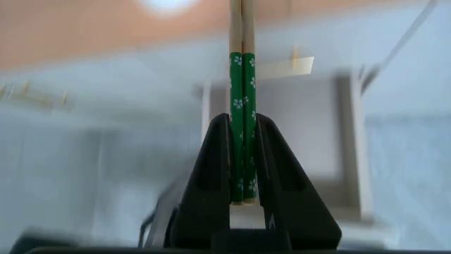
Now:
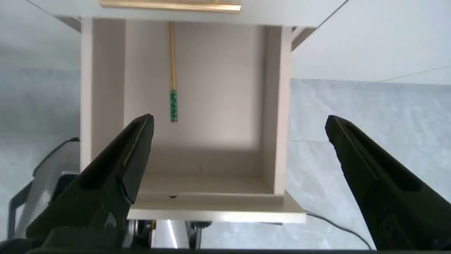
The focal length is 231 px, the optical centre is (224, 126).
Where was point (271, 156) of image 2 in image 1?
[355, 183]
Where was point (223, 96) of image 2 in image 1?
[307, 135]
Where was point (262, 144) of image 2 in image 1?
[346, 176]
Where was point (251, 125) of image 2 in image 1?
[335, 159]
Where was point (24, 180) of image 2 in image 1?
[148, 211]
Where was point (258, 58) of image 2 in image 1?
[335, 102]
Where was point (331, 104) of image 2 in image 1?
[428, 144]
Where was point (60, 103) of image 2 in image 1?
[175, 151]
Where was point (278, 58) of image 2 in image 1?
[352, 100]
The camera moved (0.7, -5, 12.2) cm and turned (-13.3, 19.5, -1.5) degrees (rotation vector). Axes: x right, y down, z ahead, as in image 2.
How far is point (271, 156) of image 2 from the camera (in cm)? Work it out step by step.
Match in image 1: (355, 183)
Lens distortion: small
Corrected for the turn = (355, 183) rotated by (13.3, -19.5, 1.5) degrees = (262, 126)
Parallax in y = 126 - 156 = -30 px
Pixels from centre = 126 - 126 = 0 px
Depth = (focal length × move down - pixels from centre × move ahead) / parallax = (231 × (-5) - 0 × 12.2) / (-30) = (-1155 - 0) / (-30) = -1155 / (-30) = 38.5 cm
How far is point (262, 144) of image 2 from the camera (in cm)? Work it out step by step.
Match in image 1: (346, 176)
Lens distortion: small
Corrected for the turn = (346, 176) rotated by (13.3, -19.5, 1.5) degrees = (256, 121)
Parallax in y = 121 - 144 = -23 px
Pixels from centre = 121 - 126 = -5 px
Depth = (focal length × move down - pixels from centre × move ahead) / parallax = (231 × (-5) - (-5) × 12.2) / (-23) = (-1155 - (-61)) / (-23) = -1094 / (-23) = 47.6 cm
